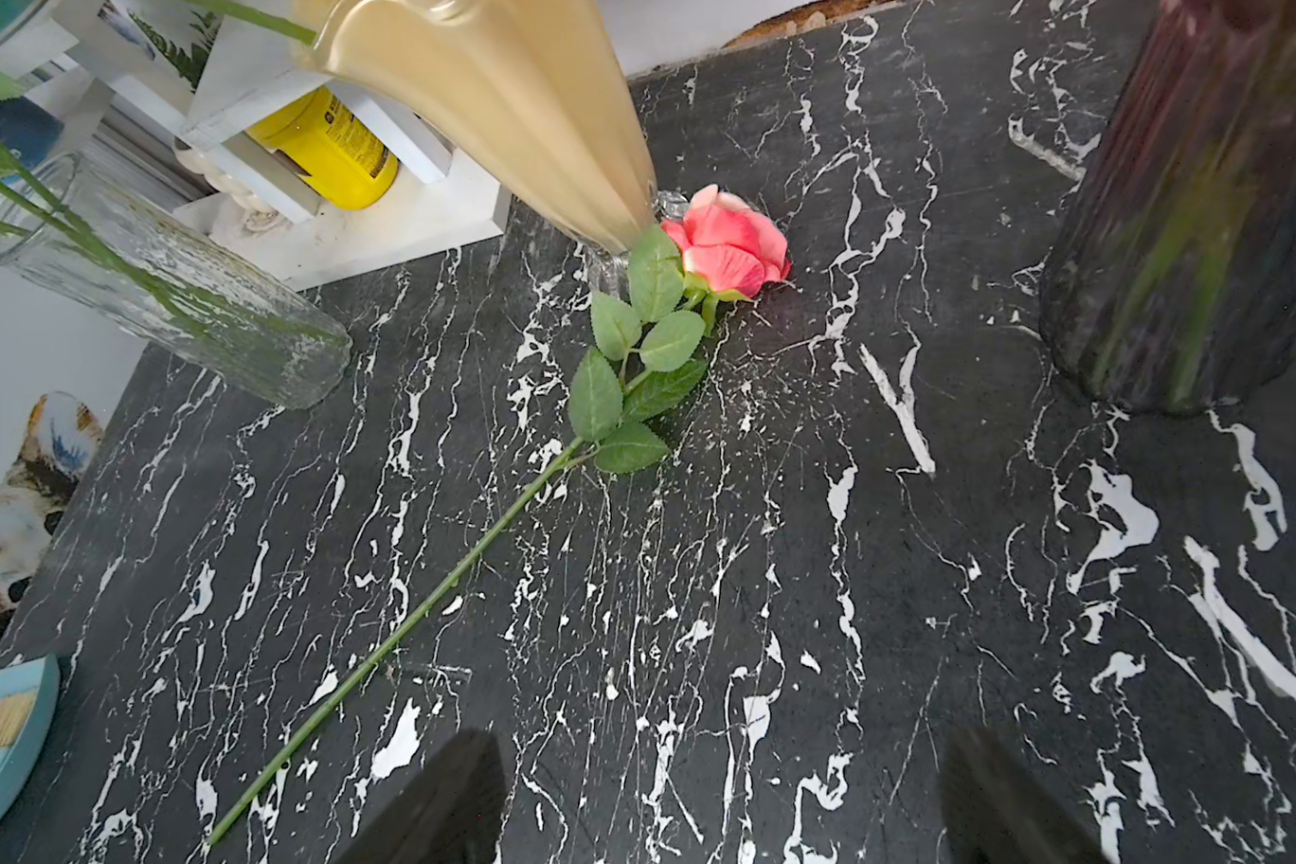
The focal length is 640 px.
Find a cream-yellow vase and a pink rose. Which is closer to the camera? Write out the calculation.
Cream-yellow vase: pixel (531, 82), depth ≈ 28.4 cm
Pink rose: pixel (733, 248), depth ≈ 37.2 cm
Comparison: 28.4 < 37.2
Closer: cream-yellow vase
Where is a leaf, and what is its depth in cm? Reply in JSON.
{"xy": [594, 409], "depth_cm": 38.9}
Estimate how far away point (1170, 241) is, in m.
0.22
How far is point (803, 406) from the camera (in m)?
0.36
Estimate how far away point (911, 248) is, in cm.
37.9
